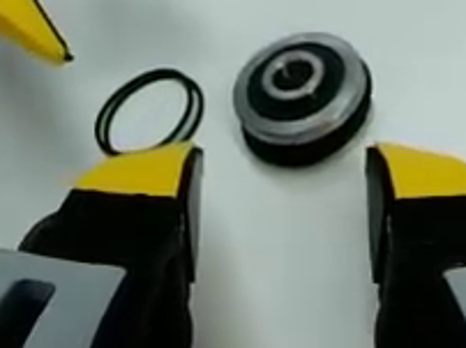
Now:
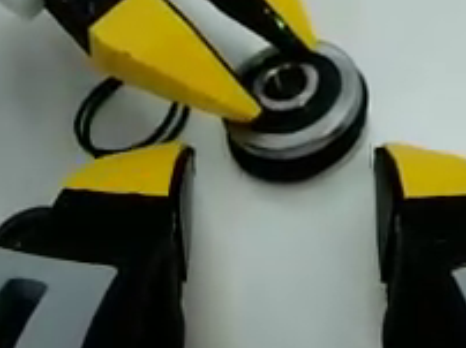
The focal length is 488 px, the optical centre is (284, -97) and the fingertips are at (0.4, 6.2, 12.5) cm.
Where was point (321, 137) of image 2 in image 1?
[329, 122]
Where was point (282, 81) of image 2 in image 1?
[290, 72]
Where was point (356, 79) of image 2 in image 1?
[359, 67]
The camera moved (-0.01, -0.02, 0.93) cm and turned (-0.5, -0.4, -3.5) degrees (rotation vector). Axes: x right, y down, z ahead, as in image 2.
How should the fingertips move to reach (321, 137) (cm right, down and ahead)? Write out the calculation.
In image 1: (329, 122)
Lens distortion: too large to triangulate
Depth ≈ 11.9 cm
Right of the camera ≈ 1.0 cm
Down from the camera ≈ 6.2 cm
Offset = (right, down, depth) - fingertips = (1.0, 6.2, 11.9) - (0.4, 6.2, 12.5) = (0.6, 0.0, -0.6) cm
Between the fingers? yes
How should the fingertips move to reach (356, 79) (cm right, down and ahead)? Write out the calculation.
In image 1: (359, 67)
Lens distortion: too large to triangulate
Depth ≈ 13.3 cm
Right of the camera ≈ 2.1 cm
Down from the camera ≈ 5.1 cm
Offset = (right, down, depth) - fingertips = (2.1, 5.1, 13.3) - (0.4, 6.2, 12.5) = (1.7, -1.1, 0.8) cm
Between the fingers? maybe
